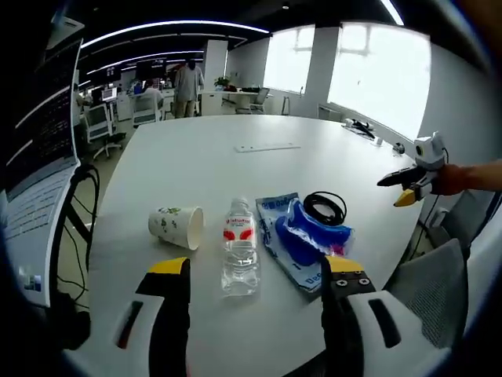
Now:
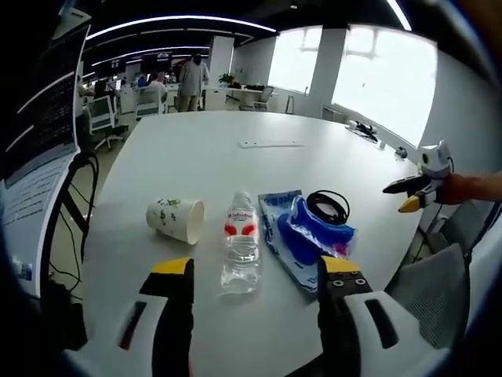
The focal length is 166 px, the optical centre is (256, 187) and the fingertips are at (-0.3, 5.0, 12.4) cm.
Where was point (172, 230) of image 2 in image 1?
[173, 237]
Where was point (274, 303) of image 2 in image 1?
[274, 304]
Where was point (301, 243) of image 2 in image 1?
[299, 244]
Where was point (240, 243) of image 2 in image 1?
[239, 247]
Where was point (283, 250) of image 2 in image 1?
[281, 252]
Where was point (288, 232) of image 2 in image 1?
[285, 234]
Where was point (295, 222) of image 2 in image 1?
[292, 225]
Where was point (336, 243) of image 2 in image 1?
[333, 244]
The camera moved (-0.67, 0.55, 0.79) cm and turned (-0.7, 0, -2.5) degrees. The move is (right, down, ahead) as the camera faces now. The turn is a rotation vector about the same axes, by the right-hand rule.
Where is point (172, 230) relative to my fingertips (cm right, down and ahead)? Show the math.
In image 1: (173, 237)
Lens distortion: too large to triangulate
Depth ≈ 20.8 cm
Right of the camera ≈ -12.0 cm
Down from the camera ≈ 6.1 cm
Offset = (right, down, depth) - fingertips = (-12.0, 6.1, 20.8) - (-0.3, 5.0, 12.4) = (-11.7, 1.1, 8.4) cm
Would the fingertips close on that exact spot? no
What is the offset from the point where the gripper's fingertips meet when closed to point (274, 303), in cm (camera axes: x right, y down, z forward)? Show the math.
In image 1: (274, 304)
Lens distortion: too large to triangulate
Depth ≈ 18.7 cm
Right of the camera ≈ 2.6 cm
Down from the camera ≈ 16.0 cm
Offset = (right, down, depth) - fingertips = (2.6, 16.0, 18.7) - (-0.3, 5.0, 12.4) = (2.9, 11.0, 6.3) cm
Would the fingertips close on that exact spot? no
